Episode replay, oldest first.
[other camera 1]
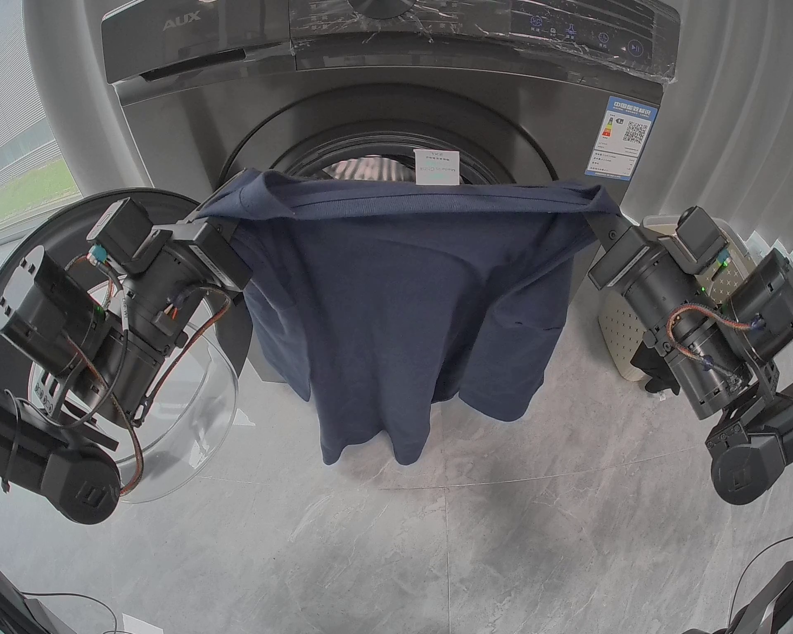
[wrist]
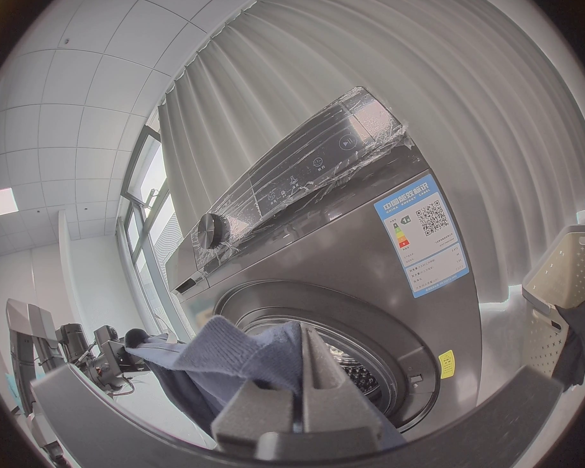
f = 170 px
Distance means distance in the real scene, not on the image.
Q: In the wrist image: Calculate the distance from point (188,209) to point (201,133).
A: 564 millimeters
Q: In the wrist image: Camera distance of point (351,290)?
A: 177 millimeters
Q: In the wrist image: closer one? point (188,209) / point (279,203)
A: Point (279,203)
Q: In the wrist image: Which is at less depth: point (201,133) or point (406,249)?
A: Point (406,249)
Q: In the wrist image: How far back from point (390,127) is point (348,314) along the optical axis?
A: 62 millimeters
